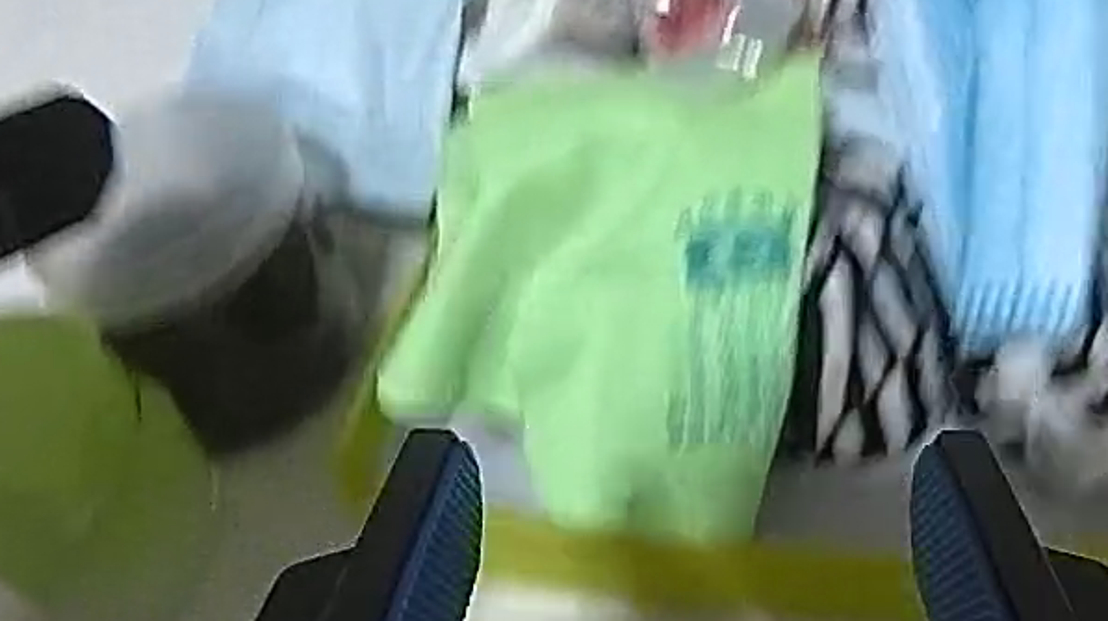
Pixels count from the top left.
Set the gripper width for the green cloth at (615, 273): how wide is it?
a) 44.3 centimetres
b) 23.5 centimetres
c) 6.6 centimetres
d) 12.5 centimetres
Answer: c) 6.6 centimetres
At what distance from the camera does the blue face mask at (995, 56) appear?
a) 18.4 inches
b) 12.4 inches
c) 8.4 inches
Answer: c) 8.4 inches
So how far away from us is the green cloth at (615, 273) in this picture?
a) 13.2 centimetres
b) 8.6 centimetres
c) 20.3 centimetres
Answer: c) 20.3 centimetres
